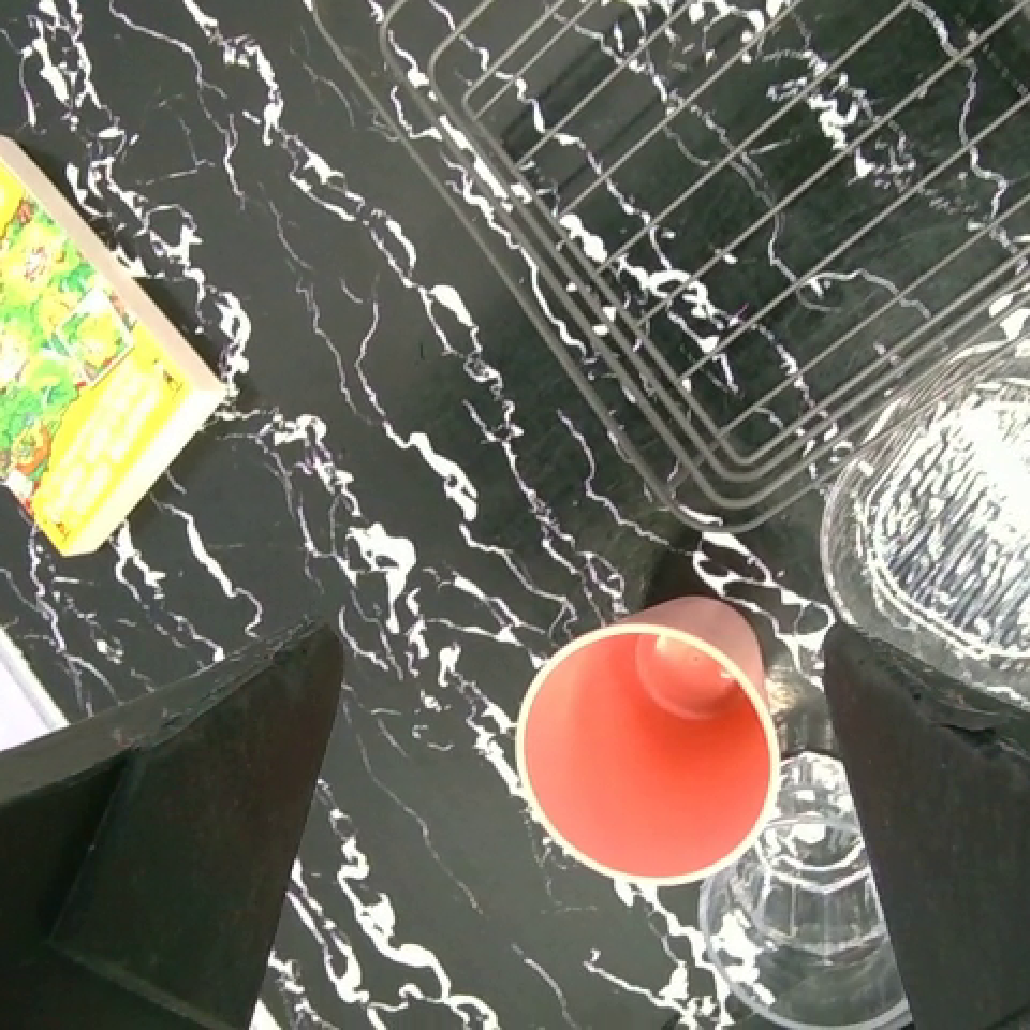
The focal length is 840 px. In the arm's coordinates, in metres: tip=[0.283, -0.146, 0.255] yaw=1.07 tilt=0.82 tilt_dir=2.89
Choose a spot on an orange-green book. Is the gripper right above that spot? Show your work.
Orange-green book: pixel (56, 363)
Spot straight below the gripper: (726, 524)
Error right in the picture ≈ -0.355 m
Error up in the picture ≈ 0.077 m
Picture right, in the arm's axes = (cos(yaw), sin(yaw)) = (cos(1.07), sin(1.07)) = (0.480, 0.877)
Picture up, in the arm's axes = (-sin(yaw), cos(yaw)) = (-0.877, 0.480)
Move = error right · picture right + error up · picture up = -0.355 · (0.480, 0.877) + 0.077 · (-0.877, 0.480) = (-0.238, -0.274) m
Target = tip + move = (0.283, -0.146) + (-0.238, -0.274) = (0.045, -0.420) m
Distance to move = √((-0.238)² + (-0.274)²) = 0.363 m
Lined up (within 0.02 m)? 0.363 ≥ 0.02, so no
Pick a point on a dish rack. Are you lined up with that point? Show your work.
Dish rack: pixel (752, 209)
Spot straight below the gripper: (726, 524)
Error right in the picture ≈ 0.009 m
Error up in the picture ≈ 0.140 m
Picture right, in the arm's axes = (cos(yaw), sin(yaw)) = (cos(1.07), sin(1.07)) = (0.480, 0.877)
Picture up, in the arm's axes = (-sin(yaw), cos(yaw)) = (-0.877, 0.480)
Move = error right · picture right + error up · picture up = 0.009 · (0.480, 0.877) + 0.140 · (-0.877, 0.480) = (-0.118, 0.075) m
Target = tip + move = (0.283, -0.146) + (-0.118, 0.075) = (0.165, -0.071) m
Distance to move = √((-0.118)² + 0.075²) = 0.140 m
Lined up (within 0.02 m)? 0.140 ≥ 0.02, so no
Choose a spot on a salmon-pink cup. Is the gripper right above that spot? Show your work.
Salmon-pink cup: pixel (646, 741)
Spot straight below the gripper: (726, 524)
Error right in the picture ≈ -0.029 m
Error up in the picture ≈ -0.095 m
Picture right, in the arm's axes = (cos(yaw), sin(yaw)) = (cos(1.07), sin(1.07)) = (0.480, 0.877)
Picture up, in the arm's axes = (-sin(yaw), cos(yaw)) = (-0.877, 0.480)
Move = error right · picture right + error up · picture up = -0.029 · (0.480, 0.877) + (-0.095) · (-0.877, 0.480) = (0.069, -0.071) m
Target = tip + move = (0.283, -0.146) + (0.069, -0.071) = (0.352, -0.217) m
Distance to move = √(0.069² + (-0.071)²) = 0.099 m
Lined up (within 0.02 m)? 0.099 ≥ 0.02, so no
